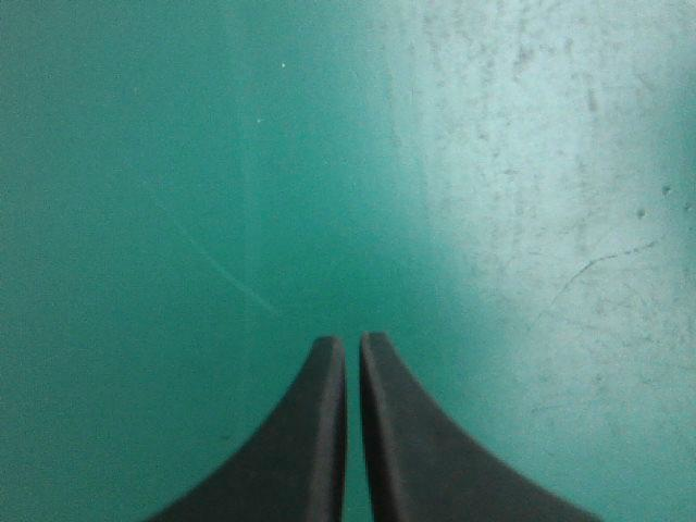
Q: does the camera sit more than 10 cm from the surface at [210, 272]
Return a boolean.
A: true
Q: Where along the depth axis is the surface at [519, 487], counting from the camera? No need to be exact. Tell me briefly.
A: 6 cm.
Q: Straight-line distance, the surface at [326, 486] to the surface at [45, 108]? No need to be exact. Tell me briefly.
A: Around 25 cm.
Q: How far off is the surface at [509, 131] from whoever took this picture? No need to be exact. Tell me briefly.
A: It's roughly 22 cm from the lens.
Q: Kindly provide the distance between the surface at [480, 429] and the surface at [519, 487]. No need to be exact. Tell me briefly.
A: Close to 17 cm.
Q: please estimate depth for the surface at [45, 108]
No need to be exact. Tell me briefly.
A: I'd say 26 cm.
